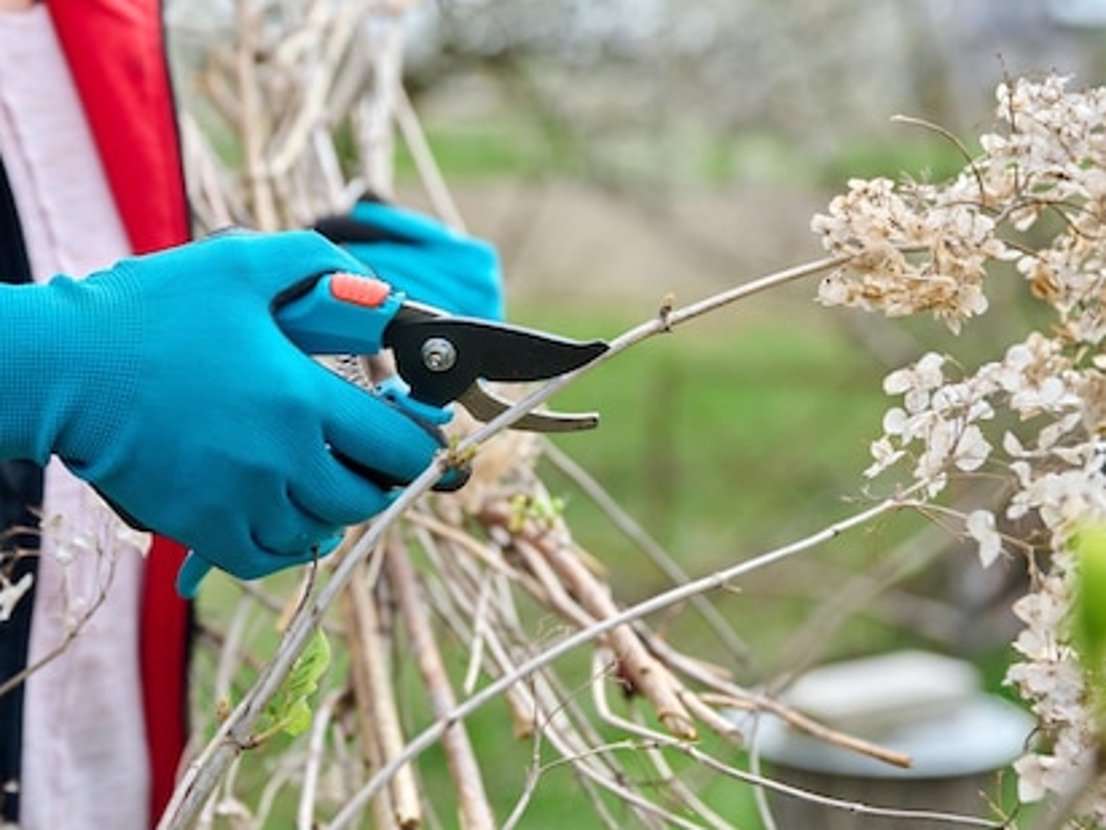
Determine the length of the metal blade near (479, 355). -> 2.8 inches
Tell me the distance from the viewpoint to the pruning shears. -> 33.2 inches
